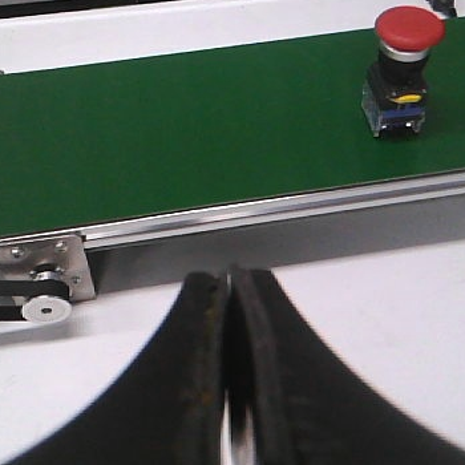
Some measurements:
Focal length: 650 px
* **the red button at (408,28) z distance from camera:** 36.3 cm
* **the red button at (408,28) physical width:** 3.6 cm
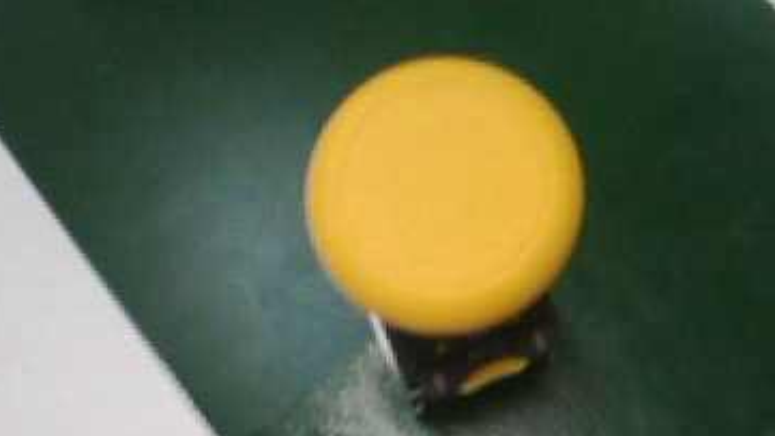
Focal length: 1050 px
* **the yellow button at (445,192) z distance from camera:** 13.4 cm
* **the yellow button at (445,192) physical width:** 3.6 cm
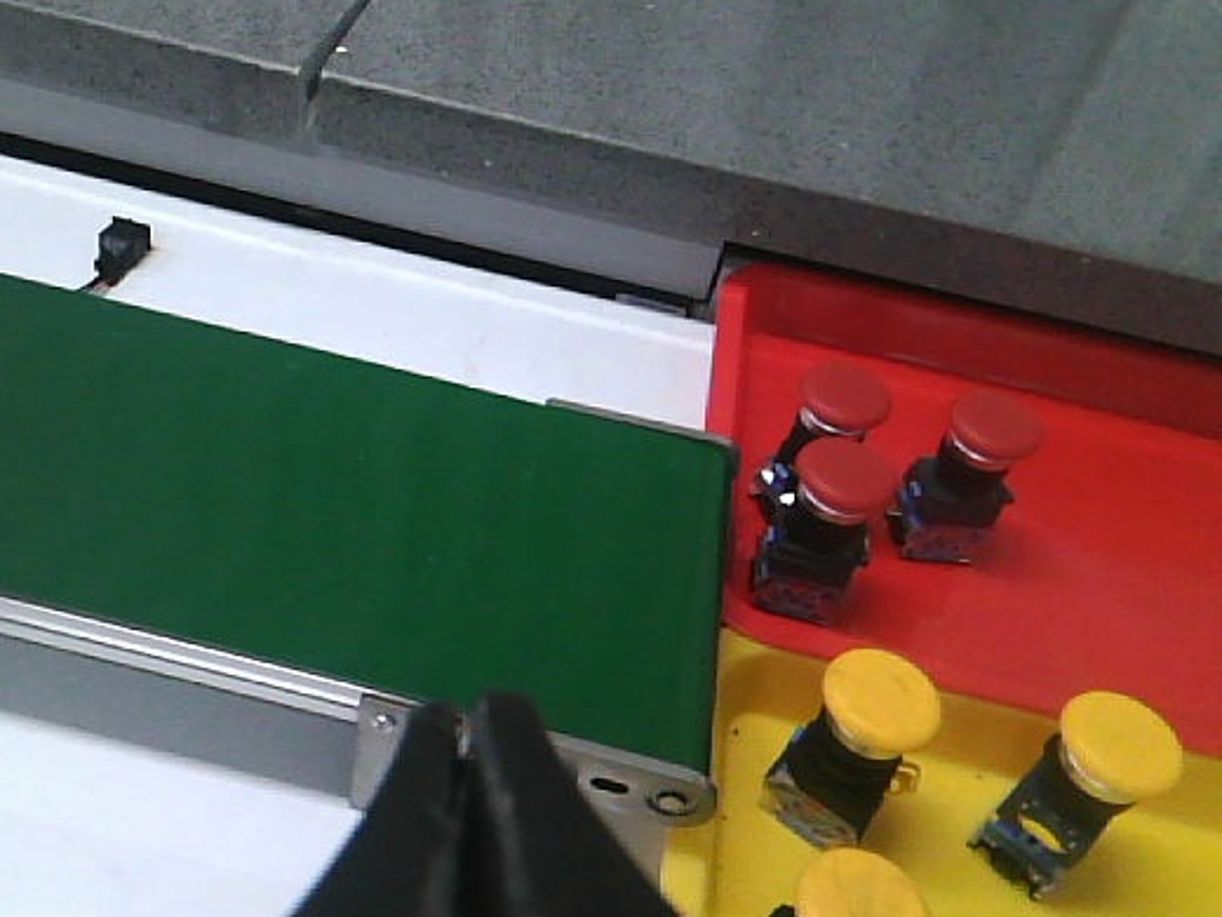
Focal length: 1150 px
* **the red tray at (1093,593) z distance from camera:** 51.4 cm
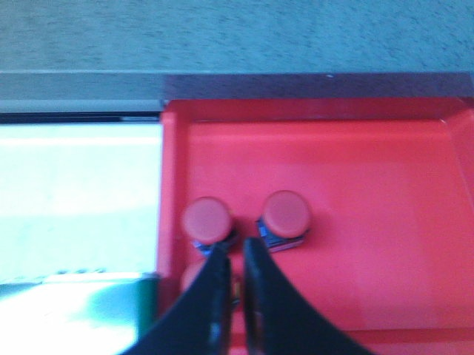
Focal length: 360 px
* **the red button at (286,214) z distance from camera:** 27.8 cm
